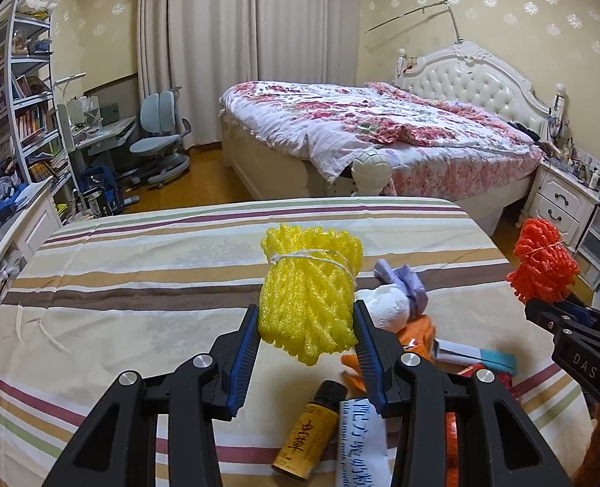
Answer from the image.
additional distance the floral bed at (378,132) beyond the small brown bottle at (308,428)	523 millimetres
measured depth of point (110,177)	1441 millimetres
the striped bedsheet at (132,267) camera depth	262 millimetres
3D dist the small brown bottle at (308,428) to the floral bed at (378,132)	700 millimetres
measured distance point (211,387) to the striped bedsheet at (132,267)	259 millimetres
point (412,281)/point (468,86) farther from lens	Point (468,86)
